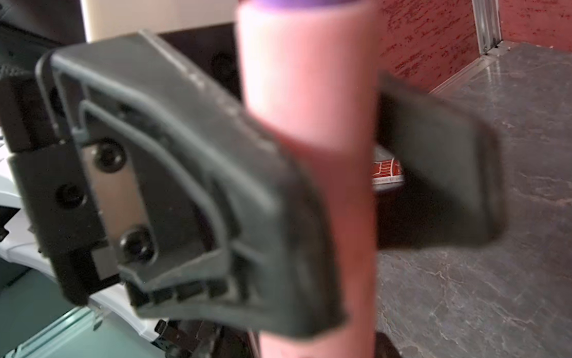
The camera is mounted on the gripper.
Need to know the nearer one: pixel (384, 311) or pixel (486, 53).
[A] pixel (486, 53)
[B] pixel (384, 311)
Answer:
[B] pixel (384, 311)
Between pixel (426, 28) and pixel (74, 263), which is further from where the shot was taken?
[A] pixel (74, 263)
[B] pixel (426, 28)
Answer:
[B] pixel (426, 28)
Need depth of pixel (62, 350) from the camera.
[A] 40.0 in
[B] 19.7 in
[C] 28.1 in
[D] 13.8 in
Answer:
[C] 28.1 in
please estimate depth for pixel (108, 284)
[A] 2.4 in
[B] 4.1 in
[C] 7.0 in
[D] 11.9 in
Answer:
[B] 4.1 in
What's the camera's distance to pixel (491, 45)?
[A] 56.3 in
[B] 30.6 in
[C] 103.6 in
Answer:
[B] 30.6 in
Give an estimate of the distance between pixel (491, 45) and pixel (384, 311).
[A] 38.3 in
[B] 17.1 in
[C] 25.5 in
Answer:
[C] 25.5 in
